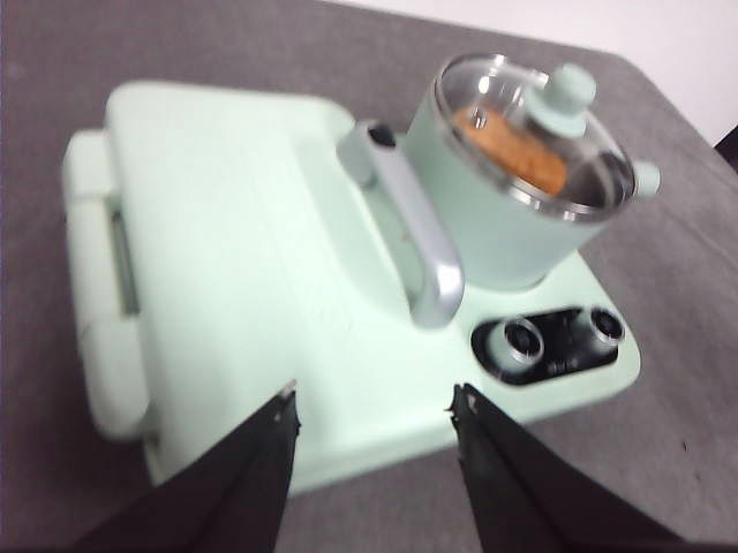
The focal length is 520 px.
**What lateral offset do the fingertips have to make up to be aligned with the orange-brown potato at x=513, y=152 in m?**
right by 0.090

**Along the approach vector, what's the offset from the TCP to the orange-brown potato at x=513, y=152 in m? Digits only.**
0.252

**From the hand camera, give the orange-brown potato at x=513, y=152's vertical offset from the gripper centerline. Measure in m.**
up by 0.026

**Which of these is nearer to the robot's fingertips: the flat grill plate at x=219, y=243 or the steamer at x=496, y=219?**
flat grill plate

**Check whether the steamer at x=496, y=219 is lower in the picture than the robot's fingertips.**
no

